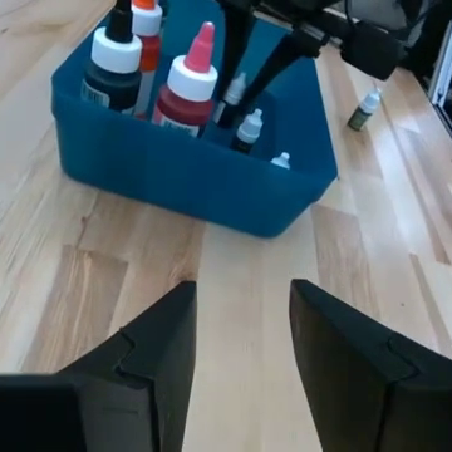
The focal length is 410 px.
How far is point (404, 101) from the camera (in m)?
0.599
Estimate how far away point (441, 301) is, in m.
0.321
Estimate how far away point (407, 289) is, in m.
0.319
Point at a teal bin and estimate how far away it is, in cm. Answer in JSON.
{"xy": [172, 170], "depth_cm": 26.4}
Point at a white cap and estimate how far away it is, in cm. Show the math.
Location: (116, 57)
Opposite edges: (92, 46), (140, 56)
Span in pixels = sqrt((140 - 92)**2 + (56 - 46)**2) = 49 px
True span ~ 2.7 cm
Distance = focal length * true span / span in pixels = 410 * 2.7 / 49 = 22.6 cm
